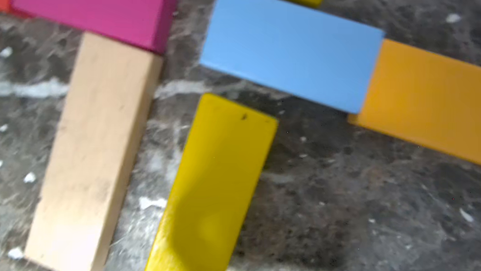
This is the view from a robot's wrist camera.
[request] What is the length of the blue block at (282, 44) at its widest or tallest, whichever is longer?
[reply] About 6.0 centimetres.
[request] What depth would a depth sensor at the camera report for the blue block at (282, 44)?
[reply] About 11.1 centimetres.
[request] How much distance lies between the orange bar at (472, 112) and the blue block at (282, 44), point to point?
[reply] About 6.7 centimetres.
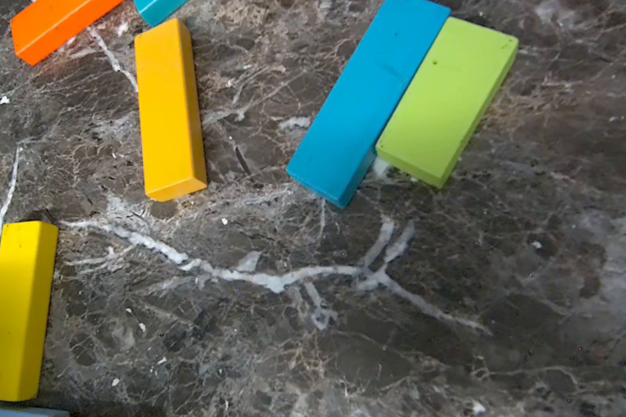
[request] What is the length of the green block at (427, 135) at its widest or tallest, whichever is longer?
[reply] About 6.3 centimetres.
[request] What depth would a depth sensor at the camera report for the green block at (427, 135)?
[reply] About 18.1 centimetres.
[request] How much distance lies between the blue block at (330, 162) and the yellow bar at (27, 241), point to point?
[reply] About 17.5 centimetres.
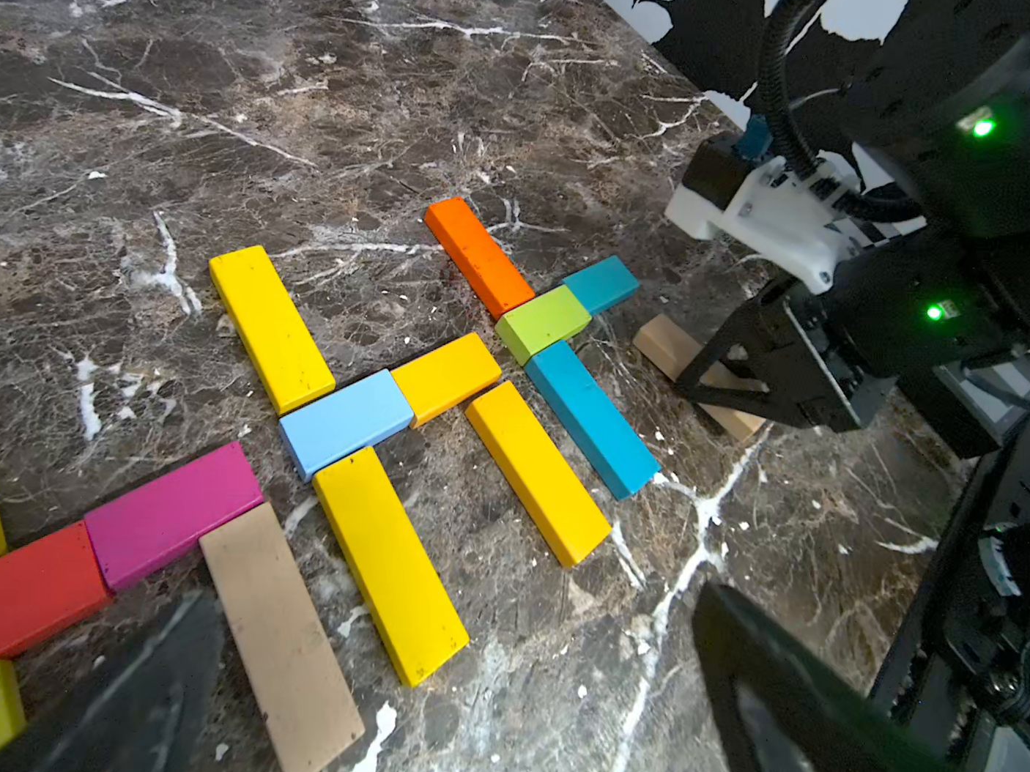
[request] What depth would a depth sensor at the camera report for the red block at (19, 599)?
[reply] About 17.2 centimetres.
[request] How much distance lies between the yellow bar at (395, 574) and the red block at (19, 599), point to point?
[reply] About 13.4 centimetres.
